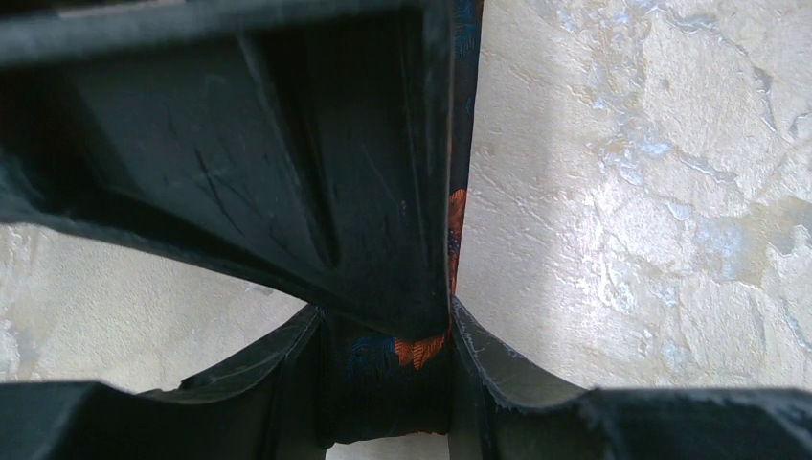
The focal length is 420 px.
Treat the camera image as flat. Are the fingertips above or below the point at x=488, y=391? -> The fingertips appear above the point at x=488, y=391 in the camera image.
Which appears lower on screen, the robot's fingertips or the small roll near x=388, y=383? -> The small roll near x=388, y=383 is lower in the photo.
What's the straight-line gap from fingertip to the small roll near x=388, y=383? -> The distance from the fingertips to the small roll near x=388, y=383 is 1.5 in.
